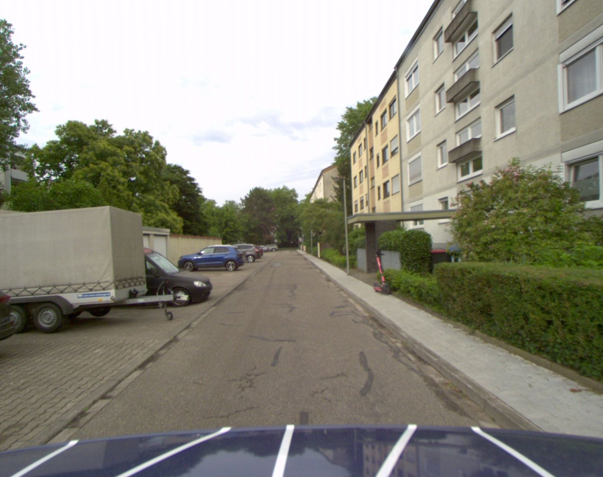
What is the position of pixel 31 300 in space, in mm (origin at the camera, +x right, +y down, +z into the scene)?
(-5406, 1240, 7017)

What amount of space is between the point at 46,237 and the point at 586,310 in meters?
8.56

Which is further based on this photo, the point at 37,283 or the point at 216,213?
the point at 216,213

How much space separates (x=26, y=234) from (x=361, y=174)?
34.7 meters

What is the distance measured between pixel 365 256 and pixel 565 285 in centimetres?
1253

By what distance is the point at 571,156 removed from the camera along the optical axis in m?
10.0

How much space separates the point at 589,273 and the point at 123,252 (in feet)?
26.9

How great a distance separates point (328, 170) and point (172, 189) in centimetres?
2628

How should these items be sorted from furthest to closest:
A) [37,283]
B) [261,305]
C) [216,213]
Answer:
1. [216,213]
2. [261,305]
3. [37,283]

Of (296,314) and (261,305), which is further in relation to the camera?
(261,305)

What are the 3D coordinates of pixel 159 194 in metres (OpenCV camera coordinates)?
(-13.89, -4.25, 34.80)

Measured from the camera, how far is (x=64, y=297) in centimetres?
702

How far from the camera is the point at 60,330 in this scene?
6893mm

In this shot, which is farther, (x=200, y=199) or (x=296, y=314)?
(x=200, y=199)

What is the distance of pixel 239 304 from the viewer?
10495 mm

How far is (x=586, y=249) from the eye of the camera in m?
7.06

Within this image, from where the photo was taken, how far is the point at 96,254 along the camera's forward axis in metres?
7.06

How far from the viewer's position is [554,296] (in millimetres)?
3815

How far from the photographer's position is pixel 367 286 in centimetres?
1297

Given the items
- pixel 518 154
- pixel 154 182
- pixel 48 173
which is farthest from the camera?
pixel 154 182

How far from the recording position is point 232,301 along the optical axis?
11080mm

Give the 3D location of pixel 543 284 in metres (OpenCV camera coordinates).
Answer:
(2.91, 0.56, 4.45)

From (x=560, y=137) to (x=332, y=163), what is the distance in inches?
1656
